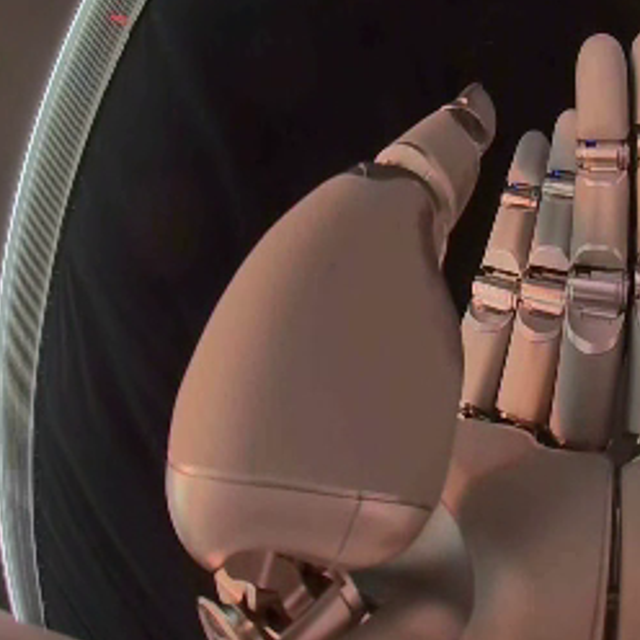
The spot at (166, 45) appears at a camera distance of 90 cm.
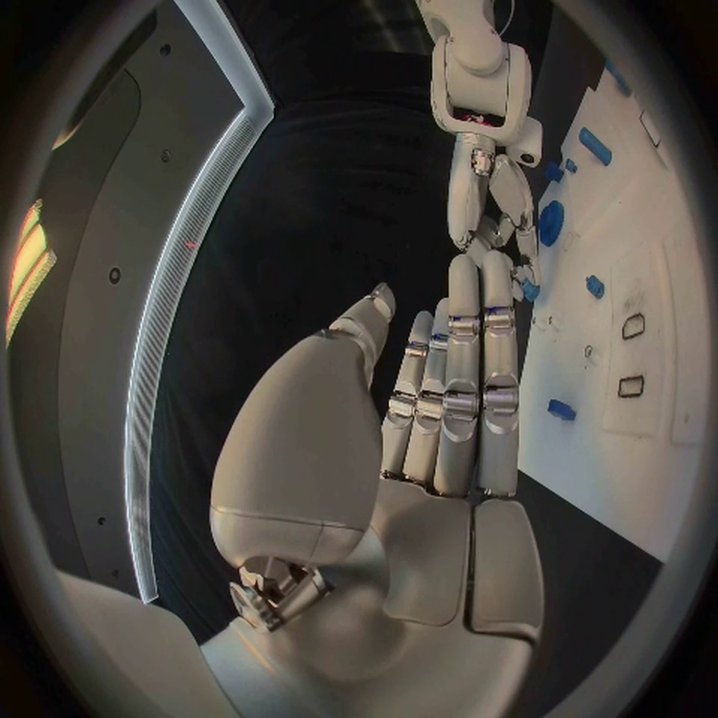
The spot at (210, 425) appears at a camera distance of 68 cm.
